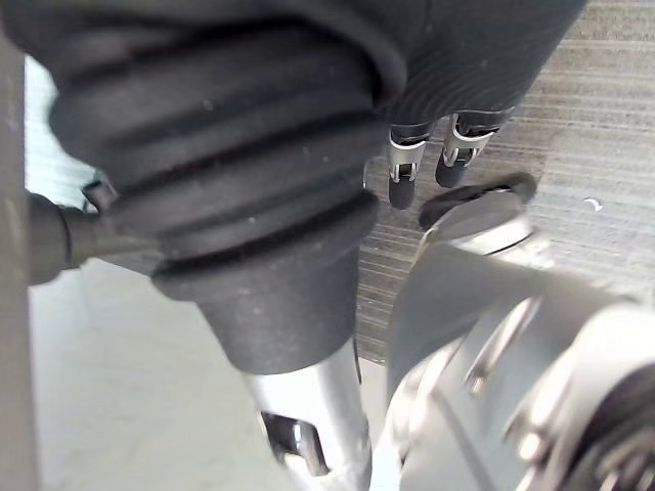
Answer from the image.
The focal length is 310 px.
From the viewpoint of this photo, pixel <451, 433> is 0.126m away.
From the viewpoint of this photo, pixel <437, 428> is 0.130m away.
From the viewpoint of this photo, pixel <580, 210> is 0.496m away.
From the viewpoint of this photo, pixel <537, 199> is 0.515m away.
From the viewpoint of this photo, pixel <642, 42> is 0.415m away.
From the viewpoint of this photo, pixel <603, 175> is 0.473m away.
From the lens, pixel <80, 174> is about 0.780m away.
